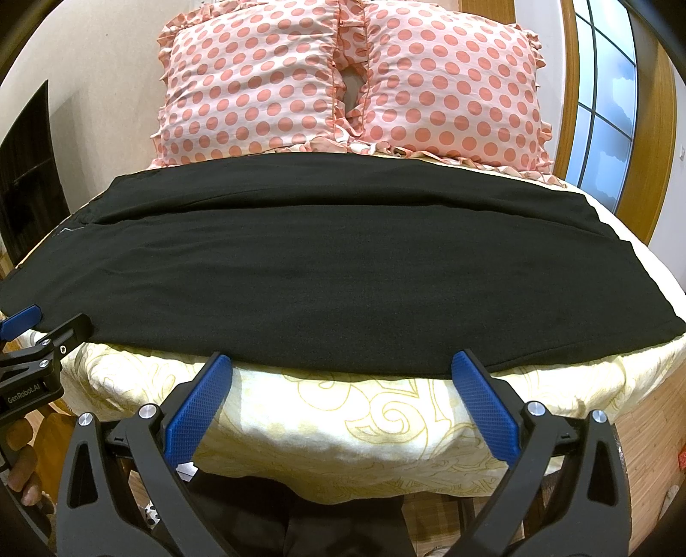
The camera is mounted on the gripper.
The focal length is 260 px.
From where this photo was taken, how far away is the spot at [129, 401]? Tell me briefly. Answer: The distance between the lens and the spot at [129, 401] is 0.093 m.
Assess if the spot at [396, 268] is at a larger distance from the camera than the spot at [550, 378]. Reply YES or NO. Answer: YES.
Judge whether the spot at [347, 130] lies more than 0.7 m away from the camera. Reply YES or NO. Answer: NO.
